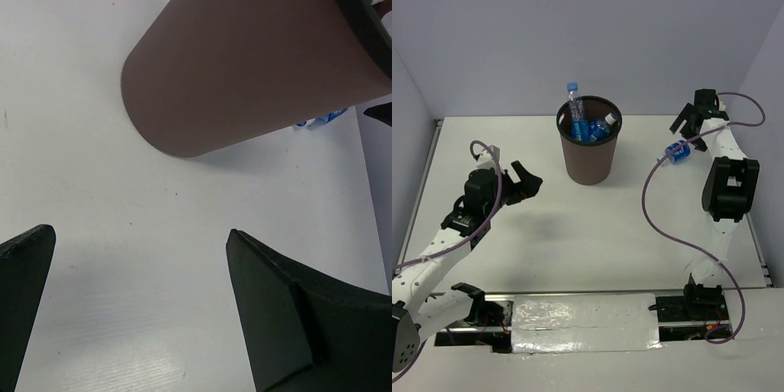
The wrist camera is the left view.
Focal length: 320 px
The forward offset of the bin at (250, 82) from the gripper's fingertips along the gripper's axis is 14.0 centimeters.
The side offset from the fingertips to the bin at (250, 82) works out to 7.9 centimeters to the right.
